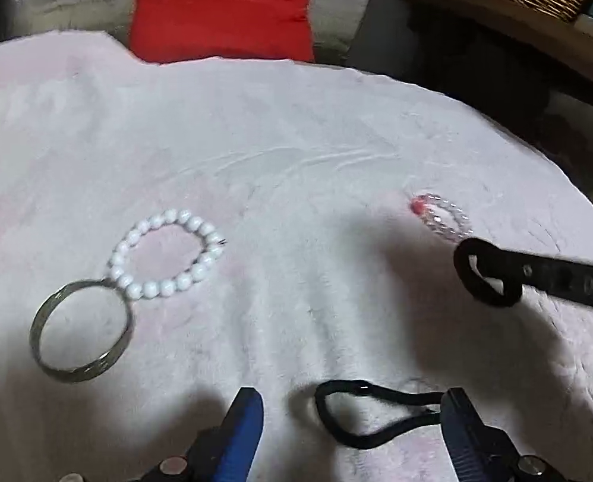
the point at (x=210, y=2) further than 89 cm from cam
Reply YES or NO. NO
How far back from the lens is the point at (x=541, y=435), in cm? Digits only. 14.5
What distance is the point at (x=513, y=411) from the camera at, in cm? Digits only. 15.5
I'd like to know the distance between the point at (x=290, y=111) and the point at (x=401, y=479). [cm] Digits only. 36.0
